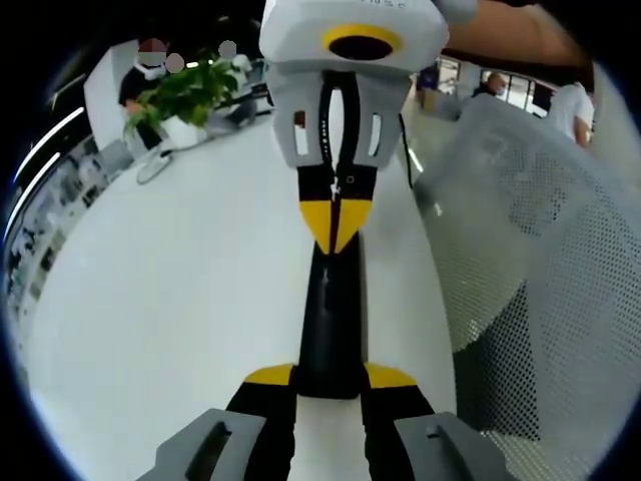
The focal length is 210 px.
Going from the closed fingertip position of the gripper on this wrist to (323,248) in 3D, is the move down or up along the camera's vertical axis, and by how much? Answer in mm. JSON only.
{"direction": "up", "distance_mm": 58}

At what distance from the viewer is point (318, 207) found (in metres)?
0.14

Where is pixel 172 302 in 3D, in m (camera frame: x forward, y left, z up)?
(0.159, 0.151, -0.042)

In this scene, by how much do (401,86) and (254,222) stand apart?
19.1 centimetres

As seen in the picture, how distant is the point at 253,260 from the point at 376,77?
173mm

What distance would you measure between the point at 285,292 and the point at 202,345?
8.2 cm

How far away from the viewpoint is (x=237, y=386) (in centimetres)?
11.6

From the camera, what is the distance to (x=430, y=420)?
0.05 m

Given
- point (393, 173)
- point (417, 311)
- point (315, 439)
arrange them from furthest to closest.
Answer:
1. point (393, 173)
2. point (417, 311)
3. point (315, 439)

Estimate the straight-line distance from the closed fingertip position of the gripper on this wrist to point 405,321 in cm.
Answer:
5.9

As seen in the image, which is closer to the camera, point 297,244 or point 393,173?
point 297,244

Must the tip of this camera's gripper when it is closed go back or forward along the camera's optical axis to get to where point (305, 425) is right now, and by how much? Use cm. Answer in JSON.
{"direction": "back", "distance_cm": 2.4}

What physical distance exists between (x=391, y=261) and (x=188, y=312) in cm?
18.4

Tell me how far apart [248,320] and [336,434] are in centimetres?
10.3

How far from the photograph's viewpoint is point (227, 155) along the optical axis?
0.37 meters

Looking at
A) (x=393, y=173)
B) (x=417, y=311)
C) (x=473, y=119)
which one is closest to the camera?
(x=417, y=311)

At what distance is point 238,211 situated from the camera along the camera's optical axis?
236mm

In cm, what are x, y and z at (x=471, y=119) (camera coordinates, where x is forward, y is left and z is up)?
(17.2, -16.7, 16.4)

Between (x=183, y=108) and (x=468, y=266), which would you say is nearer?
(x=468, y=266)

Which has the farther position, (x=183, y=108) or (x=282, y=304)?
(x=183, y=108)

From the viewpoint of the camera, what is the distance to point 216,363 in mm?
126

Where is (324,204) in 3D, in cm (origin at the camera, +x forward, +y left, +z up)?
(13.3, 0.5, 3.4)

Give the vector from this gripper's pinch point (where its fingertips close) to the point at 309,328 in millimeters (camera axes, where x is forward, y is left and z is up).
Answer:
(9, 11, 5)

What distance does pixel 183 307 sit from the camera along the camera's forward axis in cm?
15.5

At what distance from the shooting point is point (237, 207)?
9.49 inches

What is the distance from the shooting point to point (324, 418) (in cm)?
10.4

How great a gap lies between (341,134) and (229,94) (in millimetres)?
399
